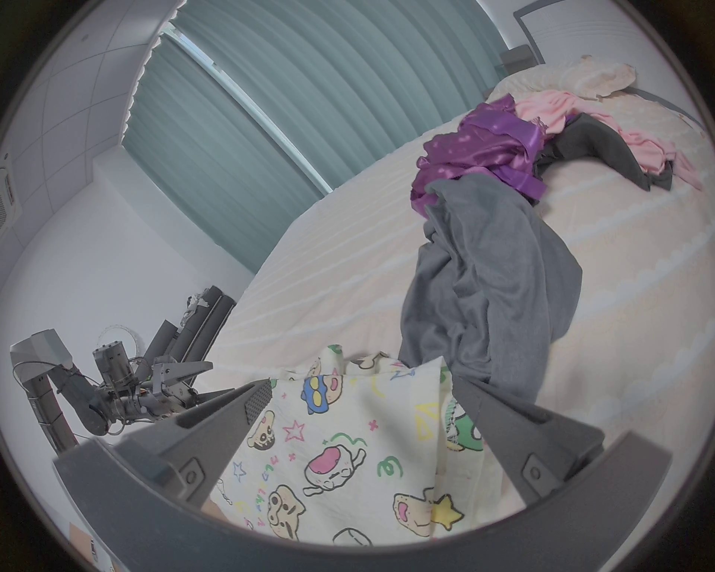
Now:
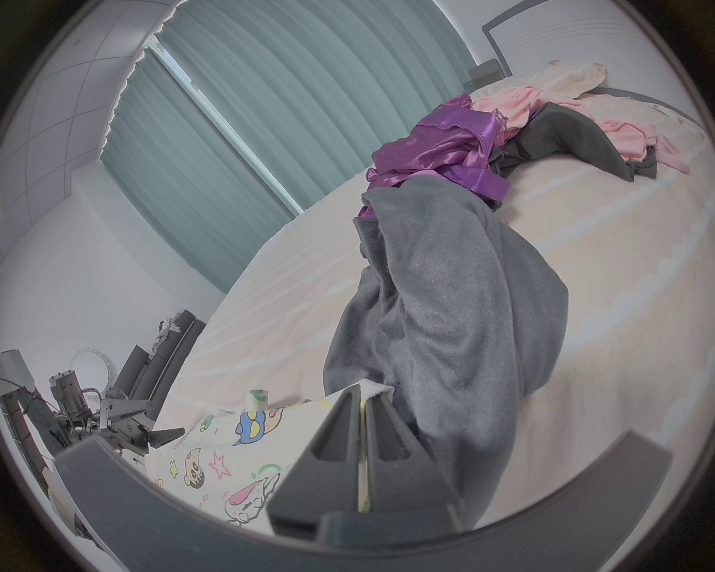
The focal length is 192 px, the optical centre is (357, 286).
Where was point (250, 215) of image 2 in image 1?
[279, 193]
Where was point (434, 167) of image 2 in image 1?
[485, 165]
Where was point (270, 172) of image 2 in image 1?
[299, 151]
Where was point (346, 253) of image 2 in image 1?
[394, 232]
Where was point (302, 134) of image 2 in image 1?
[332, 114]
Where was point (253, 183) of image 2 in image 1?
[282, 162]
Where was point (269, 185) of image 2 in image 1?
[298, 164]
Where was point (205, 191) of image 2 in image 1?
[233, 171]
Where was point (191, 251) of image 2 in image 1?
[219, 230]
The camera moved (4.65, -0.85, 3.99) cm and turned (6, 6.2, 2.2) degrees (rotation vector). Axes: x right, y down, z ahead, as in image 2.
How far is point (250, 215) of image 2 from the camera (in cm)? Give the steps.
Same point in image 1: (279, 193)
Lens distortion: too large to triangulate
Depth by eye: about 155.2 cm
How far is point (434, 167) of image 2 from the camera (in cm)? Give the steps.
Same point in image 1: (485, 165)
Lens distortion: too large to triangulate
Depth by eye: about 15.9 cm
